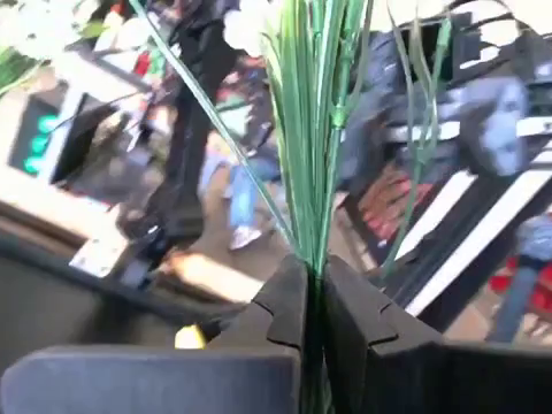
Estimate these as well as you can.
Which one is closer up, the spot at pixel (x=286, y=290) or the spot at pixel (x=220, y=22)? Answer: the spot at pixel (x=286, y=290)
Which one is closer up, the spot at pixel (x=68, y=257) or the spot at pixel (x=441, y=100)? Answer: the spot at pixel (x=441, y=100)
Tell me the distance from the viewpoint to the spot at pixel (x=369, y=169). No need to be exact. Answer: 28 cm
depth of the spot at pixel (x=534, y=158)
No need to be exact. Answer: 24 cm
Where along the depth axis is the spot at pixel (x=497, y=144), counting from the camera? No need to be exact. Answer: 25 cm
